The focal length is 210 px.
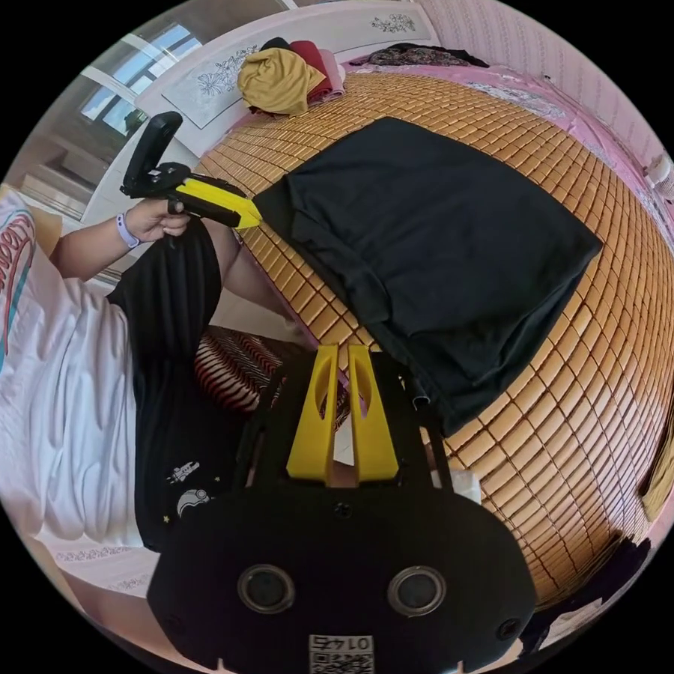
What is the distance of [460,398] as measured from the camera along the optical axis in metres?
0.187

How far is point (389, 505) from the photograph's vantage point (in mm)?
42

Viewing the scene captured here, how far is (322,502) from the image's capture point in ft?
0.144

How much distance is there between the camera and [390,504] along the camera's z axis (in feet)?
0.139

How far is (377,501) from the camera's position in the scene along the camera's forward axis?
43 mm

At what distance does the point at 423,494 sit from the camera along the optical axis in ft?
0.143
